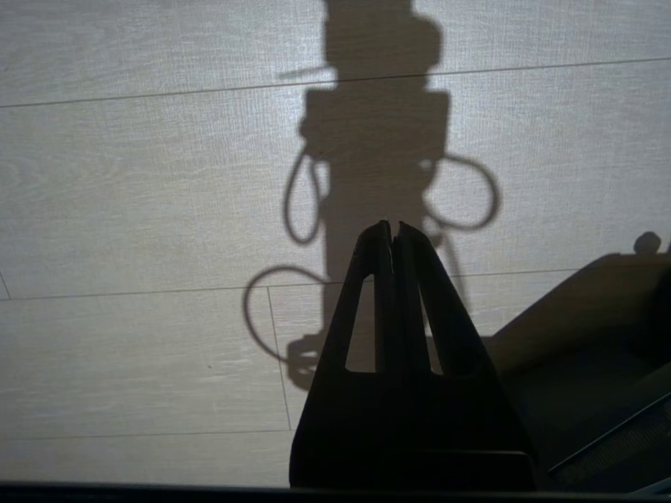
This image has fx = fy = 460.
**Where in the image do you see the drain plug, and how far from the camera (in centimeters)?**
No drain plug in view, so I can't say.

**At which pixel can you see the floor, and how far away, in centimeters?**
(77,209), 46.2 centimeters

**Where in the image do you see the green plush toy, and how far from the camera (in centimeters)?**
This photo doesn't show any green plush toy.

